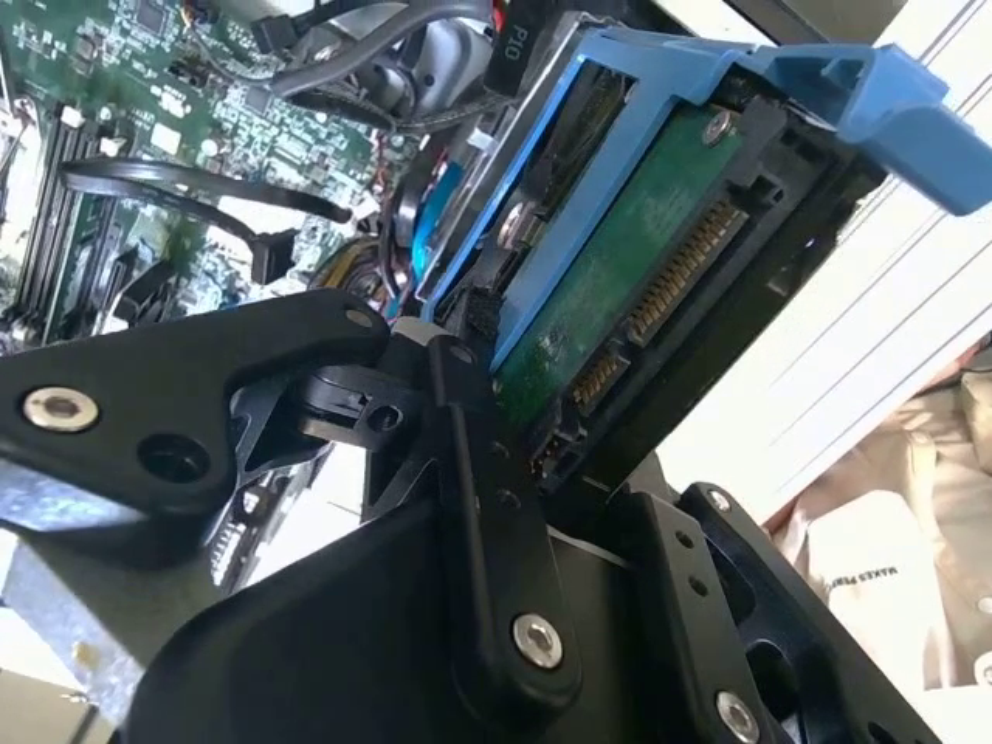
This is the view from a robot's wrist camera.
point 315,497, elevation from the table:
5.9 in
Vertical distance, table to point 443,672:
12.4 in
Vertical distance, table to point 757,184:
10.6 in
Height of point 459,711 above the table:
12.5 in
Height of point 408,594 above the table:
12.0 in
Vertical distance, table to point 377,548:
11.8 in
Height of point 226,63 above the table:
0.0 in
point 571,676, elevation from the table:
12.5 in
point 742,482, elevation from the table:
0.0 in
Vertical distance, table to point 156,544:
12.1 in
